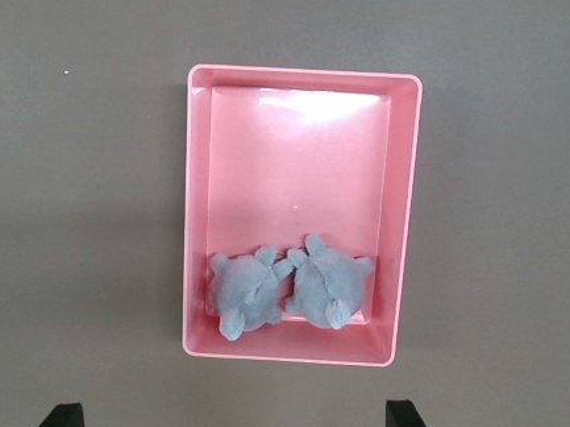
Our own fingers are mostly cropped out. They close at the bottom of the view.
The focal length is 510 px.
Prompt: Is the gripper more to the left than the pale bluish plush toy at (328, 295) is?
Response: Yes.

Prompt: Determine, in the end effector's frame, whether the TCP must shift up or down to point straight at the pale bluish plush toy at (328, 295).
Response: Move the gripper down.

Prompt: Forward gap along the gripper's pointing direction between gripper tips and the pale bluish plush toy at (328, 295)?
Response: 42.2 cm more.

